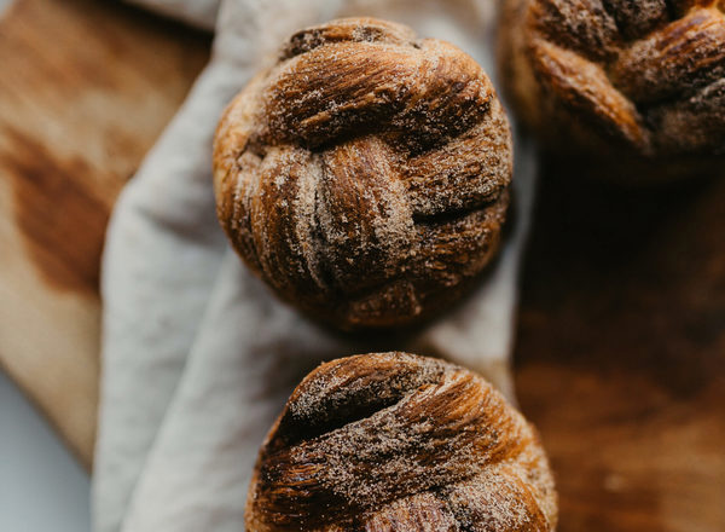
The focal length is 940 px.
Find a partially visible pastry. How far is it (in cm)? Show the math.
Position in the image: (364, 173)
Edge pixels: (361, 18), (366, 325)
Size in the image = sqrt((366 - 361)**2 + (325 - 18)**2) = 307 px
True size ~ 8.3 cm
Depth = focal length * true size / size in the image = 940 * 8.3 / 307 = 25.4 cm
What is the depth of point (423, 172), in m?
0.251
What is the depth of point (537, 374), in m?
0.325
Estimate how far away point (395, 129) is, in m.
0.249
